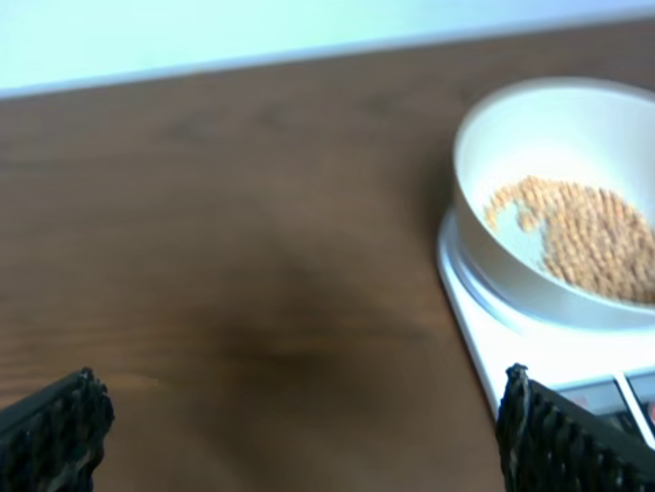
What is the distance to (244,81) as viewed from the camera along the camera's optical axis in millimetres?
489

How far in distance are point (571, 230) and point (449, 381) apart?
134 mm

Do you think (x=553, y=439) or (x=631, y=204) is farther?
(x=631, y=204)

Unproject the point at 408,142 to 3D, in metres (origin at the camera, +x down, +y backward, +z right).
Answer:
(-0.099, -0.428, 0.077)

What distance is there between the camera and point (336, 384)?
29.1 cm

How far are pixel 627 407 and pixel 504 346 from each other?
74mm

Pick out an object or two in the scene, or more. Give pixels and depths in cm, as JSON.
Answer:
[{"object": "bowl", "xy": [549, 116], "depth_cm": 31.3}]

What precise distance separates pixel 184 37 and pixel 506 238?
373 millimetres

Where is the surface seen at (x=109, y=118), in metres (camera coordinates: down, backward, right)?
(-0.134, -0.453, -0.229)

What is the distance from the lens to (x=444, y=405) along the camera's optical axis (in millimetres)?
284

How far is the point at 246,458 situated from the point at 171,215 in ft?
0.688

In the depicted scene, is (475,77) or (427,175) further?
(475,77)

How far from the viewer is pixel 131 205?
0.383 meters

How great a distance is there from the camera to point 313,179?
15.76 inches

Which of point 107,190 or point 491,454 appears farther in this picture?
point 107,190

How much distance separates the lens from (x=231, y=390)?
28.8cm

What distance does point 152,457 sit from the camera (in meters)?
0.264

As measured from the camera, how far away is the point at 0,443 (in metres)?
0.066
